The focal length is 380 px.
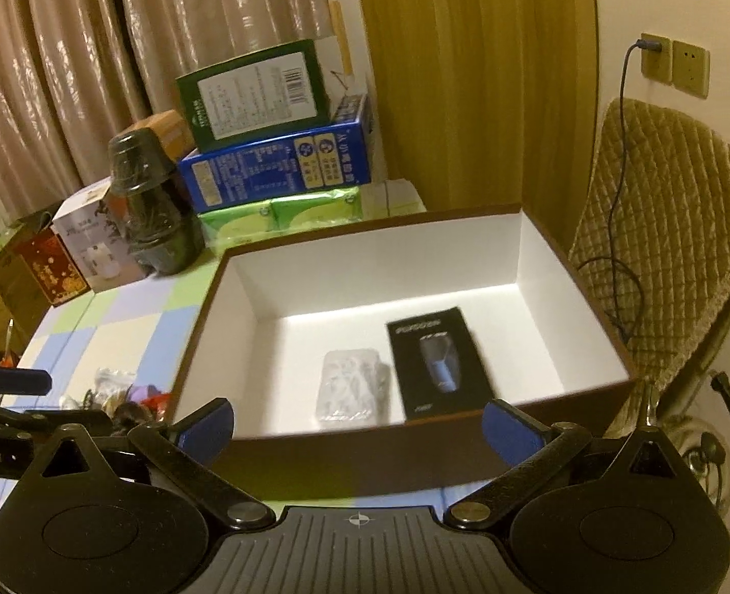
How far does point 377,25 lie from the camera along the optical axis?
0.53m

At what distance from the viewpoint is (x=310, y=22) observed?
3.609ft

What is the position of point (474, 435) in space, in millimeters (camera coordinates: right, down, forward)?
(68, 85, 220)

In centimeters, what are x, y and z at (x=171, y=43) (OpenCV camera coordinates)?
(-73.0, -98.0, 108.4)

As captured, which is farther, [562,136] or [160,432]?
[562,136]

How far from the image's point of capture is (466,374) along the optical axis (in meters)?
0.31

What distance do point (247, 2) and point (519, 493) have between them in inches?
59.29

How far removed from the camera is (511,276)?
0.43 meters

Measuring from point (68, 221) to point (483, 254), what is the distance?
25.38 inches

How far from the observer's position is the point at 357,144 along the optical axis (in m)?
0.46

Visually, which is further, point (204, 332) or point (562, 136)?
point (562, 136)

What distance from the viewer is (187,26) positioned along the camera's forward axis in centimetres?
102.9

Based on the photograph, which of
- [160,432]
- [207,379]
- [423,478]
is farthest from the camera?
[207,379]

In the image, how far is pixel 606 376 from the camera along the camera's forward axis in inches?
9.33

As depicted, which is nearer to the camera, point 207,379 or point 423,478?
point 423,478

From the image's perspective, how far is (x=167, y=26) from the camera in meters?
1.03

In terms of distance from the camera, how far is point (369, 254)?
1.339 ft

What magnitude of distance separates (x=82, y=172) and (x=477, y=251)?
5.392ft

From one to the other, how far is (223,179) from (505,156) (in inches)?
21.41

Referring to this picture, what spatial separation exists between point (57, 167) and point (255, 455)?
170.3 centimetres

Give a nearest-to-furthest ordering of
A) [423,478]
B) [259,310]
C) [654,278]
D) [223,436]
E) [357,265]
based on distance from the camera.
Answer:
[223,436], [423,478], [357,265], [259,310], [654,278]

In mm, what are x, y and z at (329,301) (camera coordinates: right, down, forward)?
(-41, 6, 447)

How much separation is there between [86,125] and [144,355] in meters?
1.34
